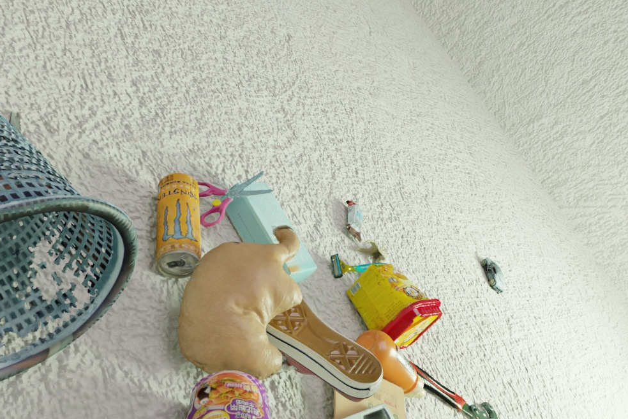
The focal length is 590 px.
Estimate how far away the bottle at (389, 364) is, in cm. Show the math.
Edge pixels: (366, 330), (419, 398)
Real size ≈ 13.5 cm
Apparent size = √((419 - 366)² + (398 - 330)²) = 86 px
Distance = focal length · real size / apparent size = 590 · 13.5 / 86 = 92.6 cm
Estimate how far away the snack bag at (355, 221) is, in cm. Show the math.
Edge pixels: (354, 202), (354, 239)
Real size ≈ 7.4 cm
Apparent size = 239 - 202 = 37 px
Distance = focal length · real size / apparent size = 590 · 7.4 / 37 = 118.0 cm
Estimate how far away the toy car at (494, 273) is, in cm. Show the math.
Edge pixels: (487, 257), (501, 292)
Real size ≈ 9.8 cm
Apparent size = √((501 - 487)² + (292 - 257)²) = 38 px
Distance = focal length · real size / apparent size = 590 · 9.8 / 38 = 152.2 cm
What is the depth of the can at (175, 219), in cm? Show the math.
Edge pixels: (179, 172), (178, 278)
Real size ≈ 14.1 cm
Apparent size = √((179 - 178)² + (278 - 172)²) = 106 px
Distance = focal length · real size / apparent size = 590 · 14.1 / 106 = 78.5 cm
